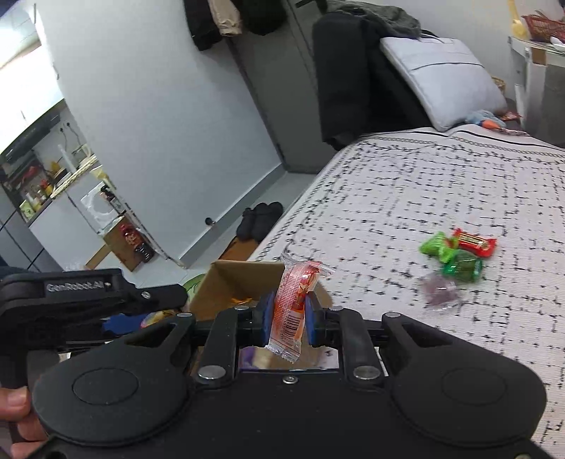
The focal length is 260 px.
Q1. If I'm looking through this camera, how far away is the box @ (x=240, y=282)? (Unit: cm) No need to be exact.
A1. 37cm

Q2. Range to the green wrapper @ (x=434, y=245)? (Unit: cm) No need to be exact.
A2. 31cm

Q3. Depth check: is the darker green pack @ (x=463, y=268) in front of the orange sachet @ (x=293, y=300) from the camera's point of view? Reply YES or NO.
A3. NO

